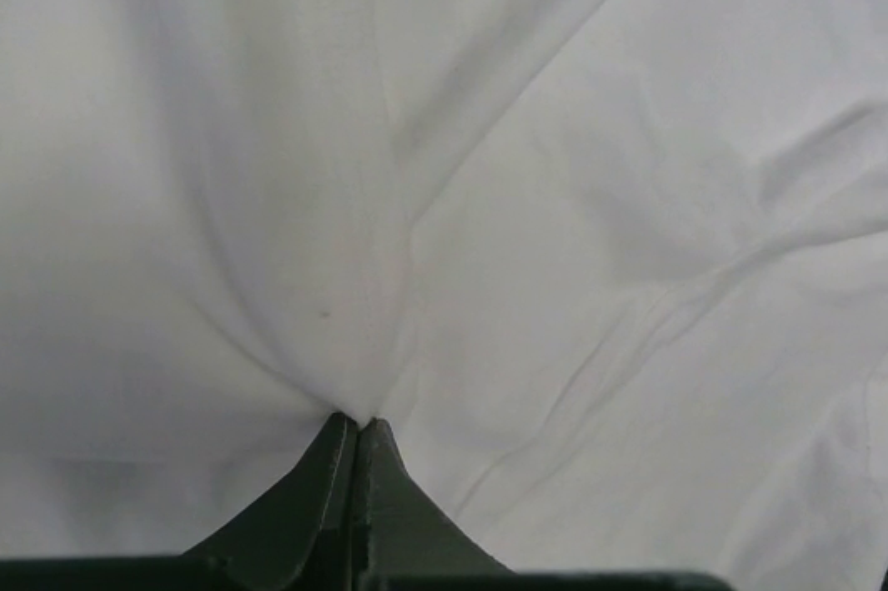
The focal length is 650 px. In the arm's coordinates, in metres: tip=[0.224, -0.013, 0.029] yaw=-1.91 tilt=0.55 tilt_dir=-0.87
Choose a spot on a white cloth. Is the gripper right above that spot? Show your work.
White cloth: at (548, 192)
Where the gripper would land: (343, 398)
Offset right in the image ≈ 0.056 m
Offset up in the image ≈ 0.047 m
Image right, in the arm's axes = (cos(yaw), sin(yaw)) = (cos(-1.91), sin(-1.91)) = (-0.333, -0.943)
Image up, in the arm's axes = (-sin(yaw), cos(yaw)) = (0.943, -0.333)
Move = offset right × image right + offset up × image up = 0.056 × (-0.333, -0.943) + 0.047 × (0.943, -0.333) = (0.026, -0.068) m
New position = tip + move = (0.224, -0.013) + (0.026, -0.068) = (0.250, -0.081) m
Length of the move = √(0.026² + (-0.068)²) = 0.073 m
Lined up (within 0.02 m)? 0.073 ≥ 0.02, so no
